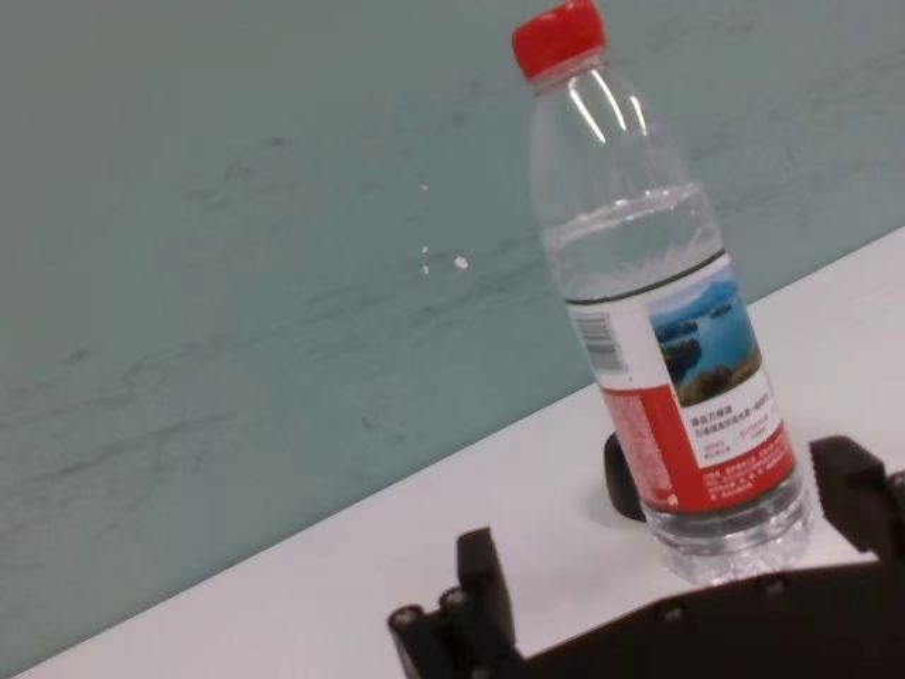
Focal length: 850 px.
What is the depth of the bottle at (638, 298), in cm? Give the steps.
Actual span ~ 6.0 cm
Endpoints: (574, 324), (729, 264)
Span in pixels = sqrt((729 - 574)**2 + (324 - 264)**2) = 166 px
Depth = focal length * actual span / span in pixels = 850 * 6.0 / 166 = 30.7 cm
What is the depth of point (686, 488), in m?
0.32
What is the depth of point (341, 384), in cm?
57.8
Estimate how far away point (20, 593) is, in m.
0.52
